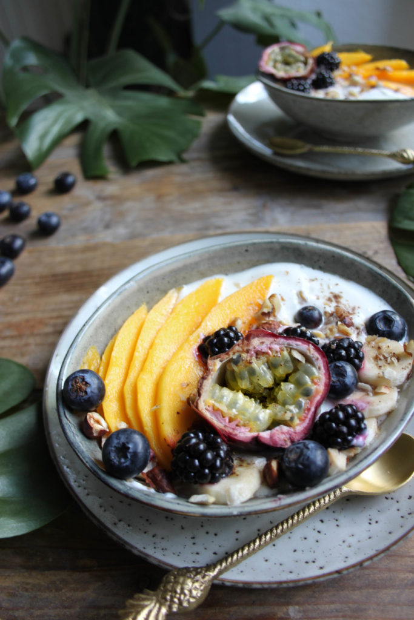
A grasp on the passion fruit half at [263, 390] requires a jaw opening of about 4cm.
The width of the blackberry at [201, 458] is 2cm.
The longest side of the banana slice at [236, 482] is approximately 3cm.
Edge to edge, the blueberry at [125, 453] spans 2cm.
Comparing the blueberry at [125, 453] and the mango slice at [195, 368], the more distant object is the mango slice.
